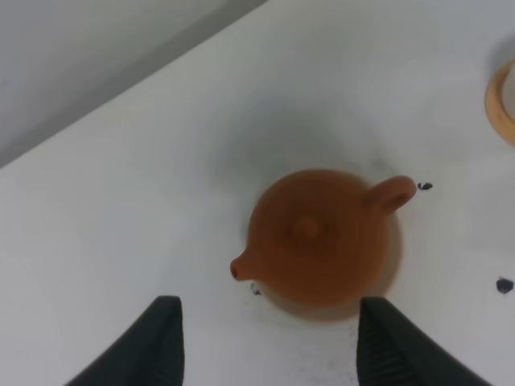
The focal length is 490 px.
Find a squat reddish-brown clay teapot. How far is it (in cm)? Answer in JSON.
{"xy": [322, 237], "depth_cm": 35.4}
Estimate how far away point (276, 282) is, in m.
0.355
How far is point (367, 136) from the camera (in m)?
0.376
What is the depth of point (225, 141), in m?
0.406
